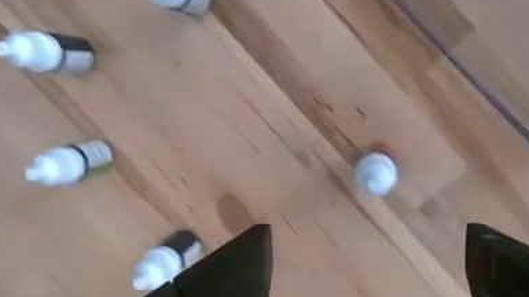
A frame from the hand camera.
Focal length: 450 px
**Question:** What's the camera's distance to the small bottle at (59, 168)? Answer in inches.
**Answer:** about 8.1 in

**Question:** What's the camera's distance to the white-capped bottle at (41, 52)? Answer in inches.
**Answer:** about 7.8 in

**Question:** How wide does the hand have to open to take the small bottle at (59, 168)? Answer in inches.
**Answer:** about 0.7 in

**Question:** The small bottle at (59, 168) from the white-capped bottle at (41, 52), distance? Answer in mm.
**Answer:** about 52 mm

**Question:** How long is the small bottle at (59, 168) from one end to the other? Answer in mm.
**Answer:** about 45 mm

